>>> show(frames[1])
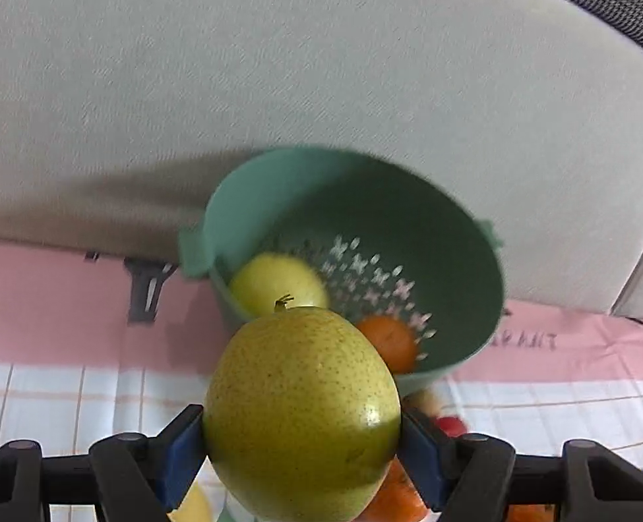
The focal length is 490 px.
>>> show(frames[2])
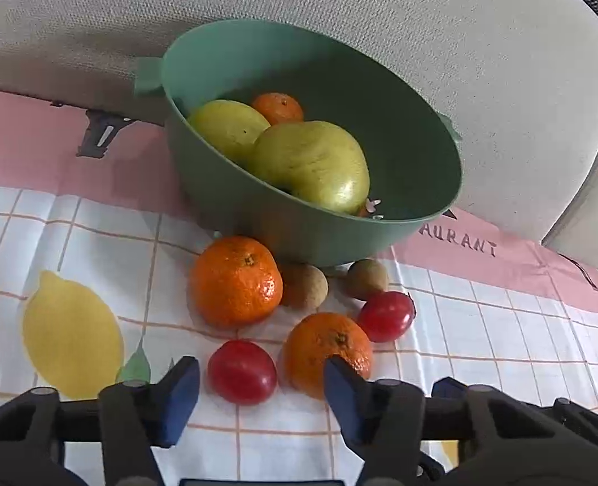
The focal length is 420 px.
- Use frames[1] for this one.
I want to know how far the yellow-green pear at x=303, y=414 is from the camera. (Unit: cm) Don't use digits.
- Eleven centimetres
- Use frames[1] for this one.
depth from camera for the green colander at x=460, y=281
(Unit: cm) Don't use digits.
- Thirty-five centimetres
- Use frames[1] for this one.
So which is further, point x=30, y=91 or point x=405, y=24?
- Point x=405, y=24
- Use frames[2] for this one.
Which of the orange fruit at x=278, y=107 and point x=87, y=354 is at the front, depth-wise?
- Point x=87, y=354
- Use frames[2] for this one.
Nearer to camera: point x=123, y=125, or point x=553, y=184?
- Point x=123, y=125
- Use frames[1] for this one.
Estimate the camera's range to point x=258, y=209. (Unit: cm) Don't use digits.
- Thirty-five centimetres
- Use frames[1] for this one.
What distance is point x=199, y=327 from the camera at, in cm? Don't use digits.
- Thirty-two centimetres
